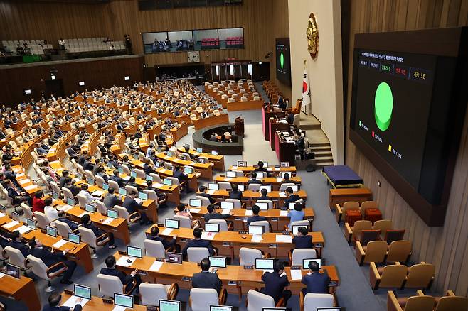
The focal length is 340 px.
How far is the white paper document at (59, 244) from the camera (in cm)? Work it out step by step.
Endpoints: (52, 246), (67, 241)
Real size ≈ 40.9 cm
Size in pixels = √((67 − 52)² + (246 − 241)²) = 16 px
Distance from the camera = focal length × real size ÷ size in pixels = 340 × 40.9 ÷ 16 = 869.1 cm
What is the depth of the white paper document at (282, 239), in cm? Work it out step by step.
Endpoints: (275, 238), (292, 238)
Real size ≈ 40.2 cm
Size in pixels = 292 − 275 = 17 px
Distance from the camera = focal length × real size ÷ size in pixels = 340 × 40.2 ÷ 17 = 804.0 cm
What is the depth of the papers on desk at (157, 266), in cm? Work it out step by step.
Endpoints: (149, 270), (163, 262)
Real size ≈ 34.8 cm
Size in pixels = √((163 − 149)² + (270 − 262)²) = 16 px
Distance from the camera = focal length × real size ÷ size in pixels = 340 × 34.8 ÷ 16 = 739.5 cm
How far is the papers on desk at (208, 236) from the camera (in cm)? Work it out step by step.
Endpoints: (201, 235), (214, 236)
Real size ≈ 32.9 cm
Size in pixels = √((214 − 201)² + (236 − 235)²) = 13 px
Distance from the camera = focal length × real size ÷ size in pixels = 340 × 32.9 ÷ 13 = 860.5 cm
